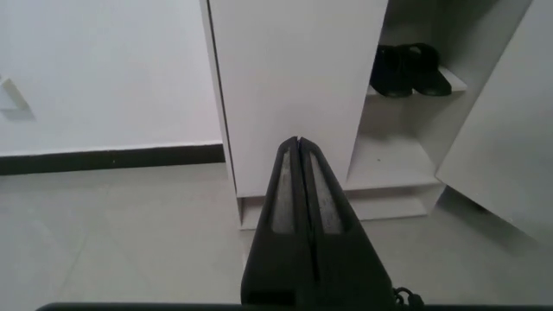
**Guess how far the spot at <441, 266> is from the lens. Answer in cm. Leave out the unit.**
76.6

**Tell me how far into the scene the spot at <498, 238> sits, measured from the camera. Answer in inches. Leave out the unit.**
32.4

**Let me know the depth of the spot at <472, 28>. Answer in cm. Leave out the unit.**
62.8

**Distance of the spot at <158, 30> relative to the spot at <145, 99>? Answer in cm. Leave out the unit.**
21.5

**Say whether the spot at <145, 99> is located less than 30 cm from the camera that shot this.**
No

